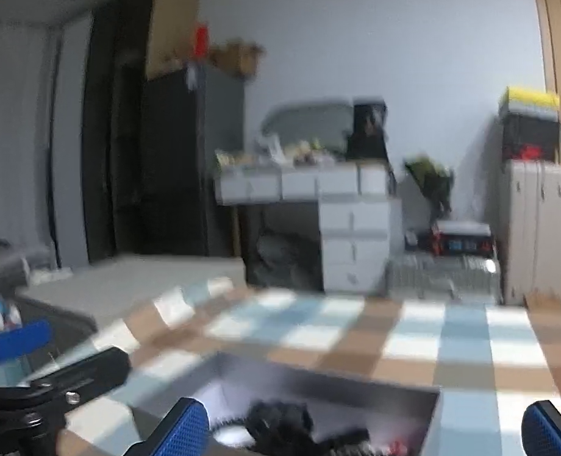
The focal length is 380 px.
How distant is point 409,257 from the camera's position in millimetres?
1468

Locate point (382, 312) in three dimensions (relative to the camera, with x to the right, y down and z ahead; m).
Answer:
(0.150, 0.125, 0.534)

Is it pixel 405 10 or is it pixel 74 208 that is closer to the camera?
pixel 405 10

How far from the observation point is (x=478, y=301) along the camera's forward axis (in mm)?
1296

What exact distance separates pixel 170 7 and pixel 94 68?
0.756m

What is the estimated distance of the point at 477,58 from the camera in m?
1.805

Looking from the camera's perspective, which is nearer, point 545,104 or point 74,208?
point 545,104

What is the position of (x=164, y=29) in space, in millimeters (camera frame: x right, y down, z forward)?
(-893, -1431, 2355)

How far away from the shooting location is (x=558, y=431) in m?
0.065

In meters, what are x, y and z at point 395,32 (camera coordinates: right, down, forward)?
(0.615, -1.219, 2.001)

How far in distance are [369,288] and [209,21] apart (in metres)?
2.316

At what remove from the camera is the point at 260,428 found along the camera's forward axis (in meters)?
0.229

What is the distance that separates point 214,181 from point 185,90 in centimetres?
58.5

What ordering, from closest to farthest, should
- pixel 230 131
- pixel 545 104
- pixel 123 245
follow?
pixel 545 104
pixel 230 131
pixel 123 245

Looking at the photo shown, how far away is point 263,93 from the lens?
7.943ft

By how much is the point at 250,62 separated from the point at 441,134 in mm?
1322

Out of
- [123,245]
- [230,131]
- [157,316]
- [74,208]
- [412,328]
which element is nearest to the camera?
[412,328]

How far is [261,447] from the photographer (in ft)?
0.783

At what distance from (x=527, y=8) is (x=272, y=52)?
1.634m

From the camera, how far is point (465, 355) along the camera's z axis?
1.195 feet

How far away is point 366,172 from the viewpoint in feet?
5.662

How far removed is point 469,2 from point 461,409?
2355 mm
